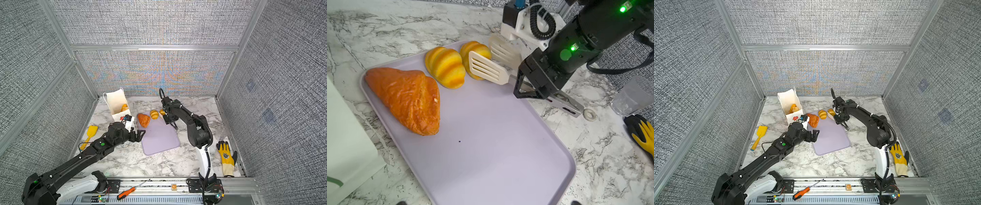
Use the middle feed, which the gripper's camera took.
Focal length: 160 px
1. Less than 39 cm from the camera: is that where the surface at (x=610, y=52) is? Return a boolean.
false
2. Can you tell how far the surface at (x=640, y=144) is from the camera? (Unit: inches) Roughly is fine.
The surface at (x=640, y=144) sits about 18 in away.
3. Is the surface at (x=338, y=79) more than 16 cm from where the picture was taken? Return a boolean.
true
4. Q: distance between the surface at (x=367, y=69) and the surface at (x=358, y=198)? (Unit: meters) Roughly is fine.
Looks like 0.21 m.
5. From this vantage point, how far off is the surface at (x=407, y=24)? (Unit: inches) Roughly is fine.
The camera is 15 in from the surface at (x=407, y=24).
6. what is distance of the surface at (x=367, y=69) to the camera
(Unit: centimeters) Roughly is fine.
It's roughly 30 cm from the lens.
